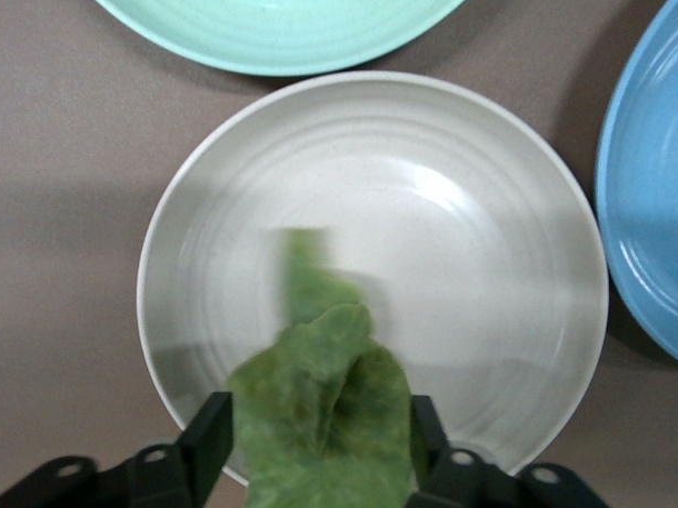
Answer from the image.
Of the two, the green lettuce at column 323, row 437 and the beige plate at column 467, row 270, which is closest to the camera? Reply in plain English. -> That would be the green lettuce.
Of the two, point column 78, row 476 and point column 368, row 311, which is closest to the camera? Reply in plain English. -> That would be point column 78, row 476.
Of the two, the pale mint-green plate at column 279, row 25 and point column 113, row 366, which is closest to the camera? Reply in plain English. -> That would be the pale mint-green plate at column 279, row 25.
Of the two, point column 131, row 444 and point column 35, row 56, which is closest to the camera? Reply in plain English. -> That would be point column 35, row 56.
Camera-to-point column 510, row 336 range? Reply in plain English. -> Somewhere near 19cm.
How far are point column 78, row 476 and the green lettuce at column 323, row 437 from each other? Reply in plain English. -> They're about 7cm apart.
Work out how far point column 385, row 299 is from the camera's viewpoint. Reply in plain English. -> It's about 20cm away.
